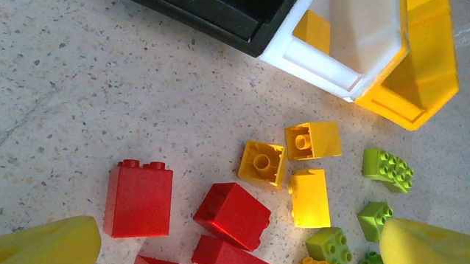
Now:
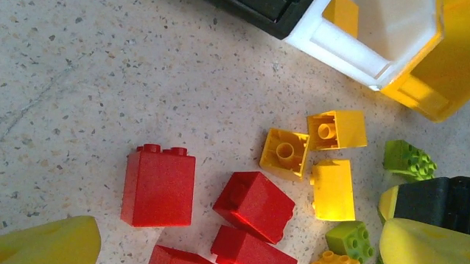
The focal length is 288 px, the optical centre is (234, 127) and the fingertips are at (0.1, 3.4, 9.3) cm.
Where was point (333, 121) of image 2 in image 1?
[308, 133]
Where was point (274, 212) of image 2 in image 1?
[251, 220]
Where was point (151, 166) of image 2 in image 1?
[130, 180]
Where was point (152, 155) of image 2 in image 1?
[132, 170]
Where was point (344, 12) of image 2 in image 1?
[316, 29]
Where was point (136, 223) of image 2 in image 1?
[116, 235]
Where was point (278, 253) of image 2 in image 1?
[255, 260]
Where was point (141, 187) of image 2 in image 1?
[121, 201]
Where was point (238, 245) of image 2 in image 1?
[216, 254]
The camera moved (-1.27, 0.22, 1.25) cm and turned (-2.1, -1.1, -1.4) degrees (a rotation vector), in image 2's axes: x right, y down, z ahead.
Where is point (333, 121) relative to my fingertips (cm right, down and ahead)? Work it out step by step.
In image 1: (308, 133)
Lens distortion: small
With the camera's turn undone = (308, 133) rotated by (2.1, 1.1, 1.4) degrees = (314, 124)
Disparity in x = 314 - 333 = -19 px
Pixels from centre = 314 - 234 = 80 px
Depth = (focal length * move right - pixels from centre * move ahead) / disparity = (288 * (-1.27) - 80 * 1.25) / (-19) = (-365.76 - 100) / (-19) = -465.76 / (-19) = 24.5 cm
Right of the camera = (x - centre x) * depth / focal length = (333 - 234) * 24.5 / 288 = 8.4 cm
Down from the camera = (y - centre y) * depth / focal length = (121 - 127) * 24.5 / 288 = -0.5 cm
From the fingertips = (right, down, depth) - fingertips = (8.4, -0.5, 24.5) - (0.1, 3.4, 9.3) = (8.3, -3.9, 15.2) cm
Between the fingers? no
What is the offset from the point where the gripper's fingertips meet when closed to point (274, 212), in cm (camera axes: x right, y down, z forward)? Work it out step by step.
In image 1: (251, 220)
Lens distortion: small
With the camera's turn undone = (251, 220) rotated by (2.1, 1.1, 1.4) degrees = (254, 209)
Disparity in x = 254 - 274 = -20 px
Pixels from centre = 254 - 234 = 20 px
Depth = (focal length * move right - pixels from centre * move ahead) / disparity = (288 * (-1.27) - 20 * 1.25) / (-20) = (-365.76 - 25) / (-20) = -390.76 / (-20) = 19.5 cm
Right of the camera = (x - centre x) * depth / focal length = (274 - 234) * 19.5 / 288 = 2.7 cm
Down from the camera = (y - centre y) * depth / focal length = (212 - 127) * 19.5 / 288 = 5.8 cm
From the fingertips = (right, down, depth) - fingertips = (2.7, 5.8, 19.5) - (0.1, 3.4, 9.3) = (2.6, 2.4, 10.2) cm
Between the fingers? no
